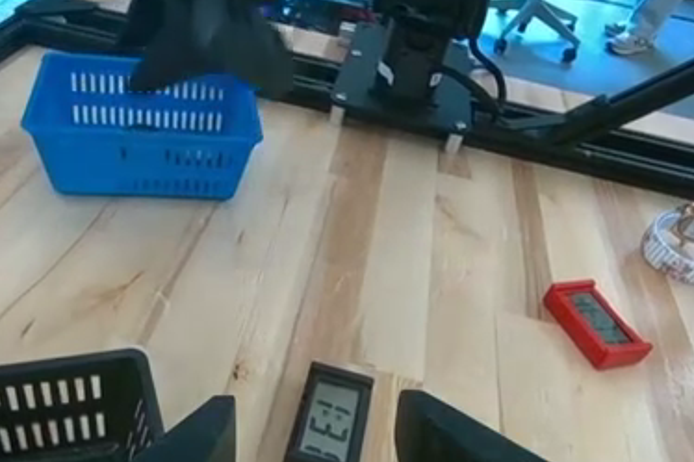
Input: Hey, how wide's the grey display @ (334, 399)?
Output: approximately 0.9 inches
